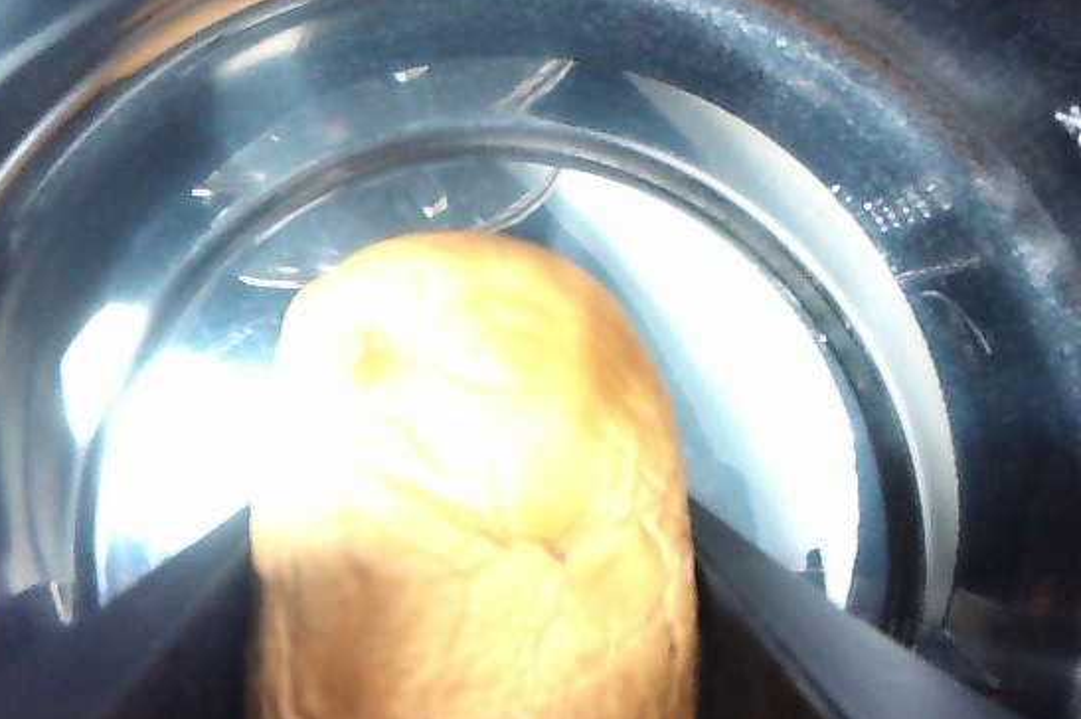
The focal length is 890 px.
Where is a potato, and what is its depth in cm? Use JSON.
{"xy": [473, 532], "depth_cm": 8.5}
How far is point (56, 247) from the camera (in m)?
0.142
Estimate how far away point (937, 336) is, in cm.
13.4
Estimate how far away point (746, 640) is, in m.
0.085
